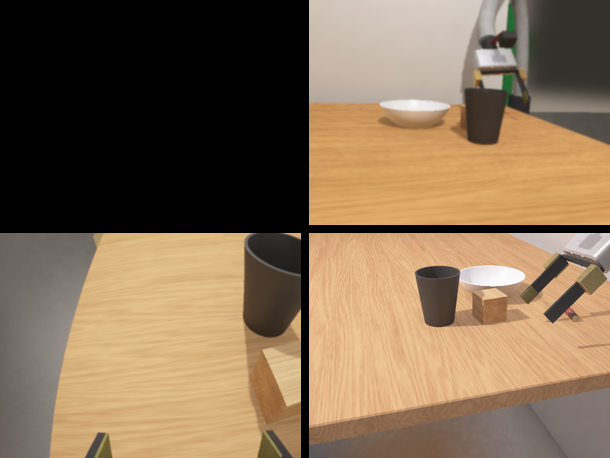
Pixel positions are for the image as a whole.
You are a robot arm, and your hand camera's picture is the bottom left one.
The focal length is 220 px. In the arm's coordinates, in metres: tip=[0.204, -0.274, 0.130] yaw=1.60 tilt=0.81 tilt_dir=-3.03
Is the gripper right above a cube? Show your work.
Cube: pixel (289, 380)
Going straight down, the gripper lands at: (188, 457)
Offset right in the image ~ 0.077 m
Offset up in the image ~ 0.043 m
Image right, in the arm's axes = (cos(yaw), sin(yaw)) = (cos(1.60), sin(1.60)) = (-0.029, 1.000)
Image up, in the arm's axes = (-sin(yaw), cos(yaw)) = (-1.000, -0.029)
Move = offset right * image right + offset up * image up = 0.077 * (-0.029, 1.000) + 0.043 * (-1.000, -0.029) = (-0.045, 0.076) m
Goal = tip + move = (0.204, -0.274) + (-0.045, 0.076) = (0.159, -0.198) m
Length of the move = sqrt((-0.045)**2 + 0.076**2) = 0.088 m
Lined up (within 0.02 m)? 0.088 >= 0.02, so no
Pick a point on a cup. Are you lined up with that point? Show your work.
Cup: pixel (275, 285)
Going straight down, the gripper lands at: (188, 457)
Offset right in the image ~ 0.078 m
Offset up in the image ~ 0.115 m
Image right, in the arm's axes = (cos(yaw), sin(yaw)) = (cos(1.60), sin(1.60)) = (-0.029, 1.000)
Image up, in the arm's axes = (-sin(yaw), cos(yaw)) = (-1.000, -0.029)
Move = offset right * image right + offset up * image up = 0.078 * (-0.029, 1.000) + 0.115 * (-1.000, -0.029) = (-0.117, 0.075) m
Goal = tip + move = (0.204, -0.274) + (-0.117, 0.075) = (0.087, -0.199) m
Length of the move = sqrt((-0.117)**2 + 0.075**2) = 0.139 m
Lined up (within 0.02 m)? 0.139 >= 0.02, so no
